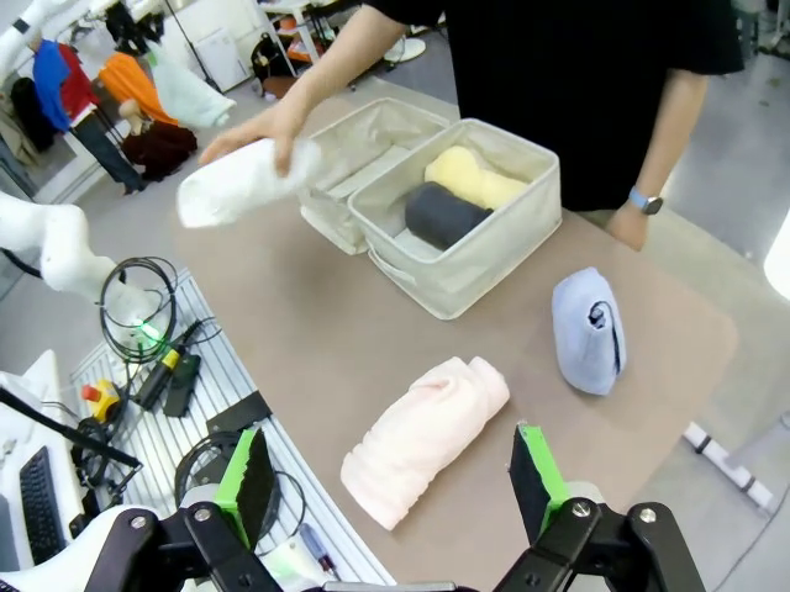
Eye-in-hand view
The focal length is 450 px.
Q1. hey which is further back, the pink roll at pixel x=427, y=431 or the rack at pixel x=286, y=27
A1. The rack.

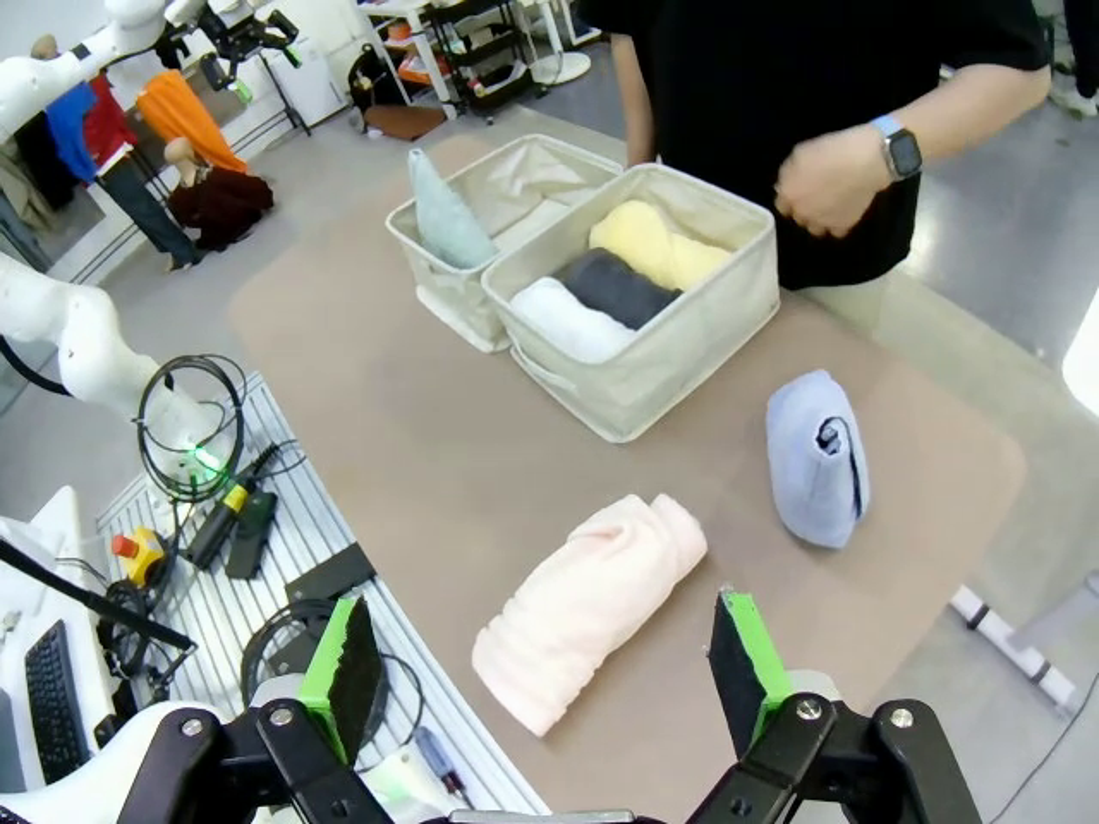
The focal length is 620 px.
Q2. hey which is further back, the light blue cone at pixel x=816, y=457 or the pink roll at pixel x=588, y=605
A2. The pink roll.

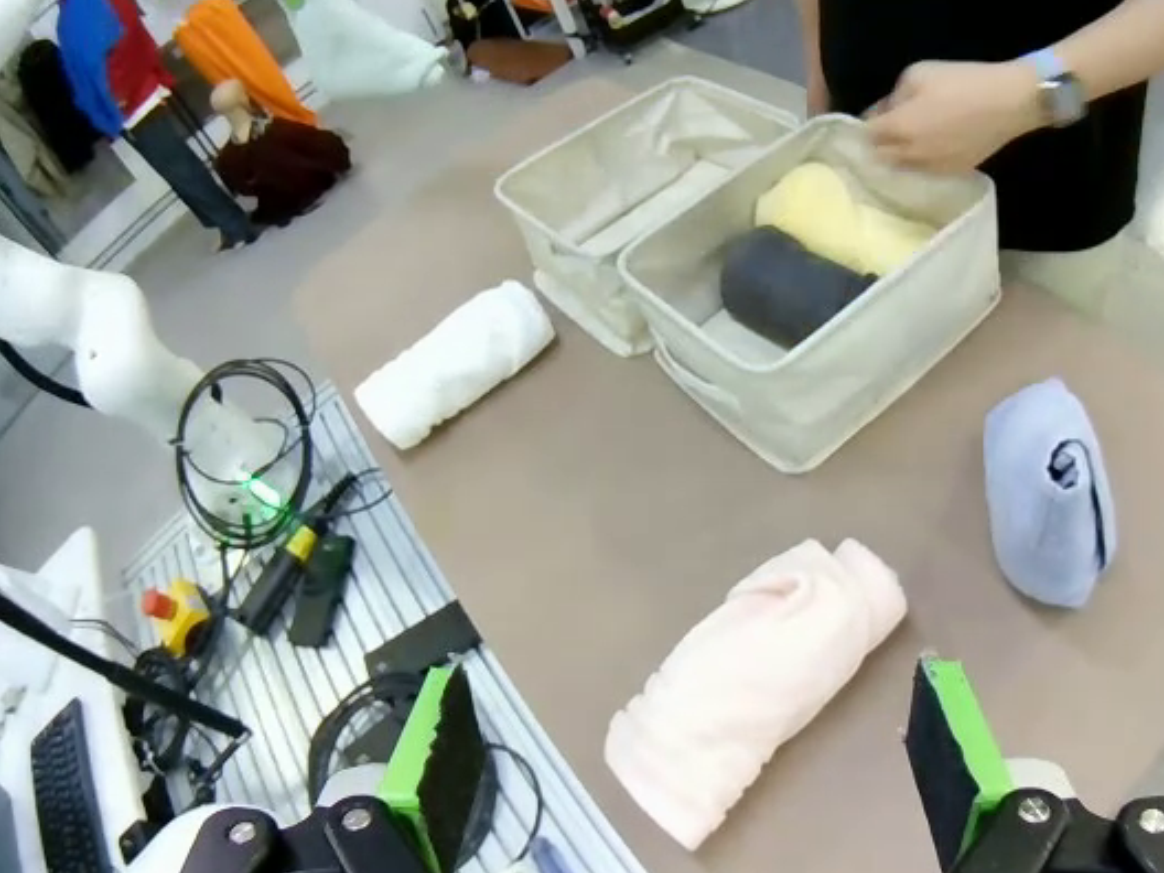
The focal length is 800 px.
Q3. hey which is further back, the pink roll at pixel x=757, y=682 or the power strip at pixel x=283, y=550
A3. The power strip.

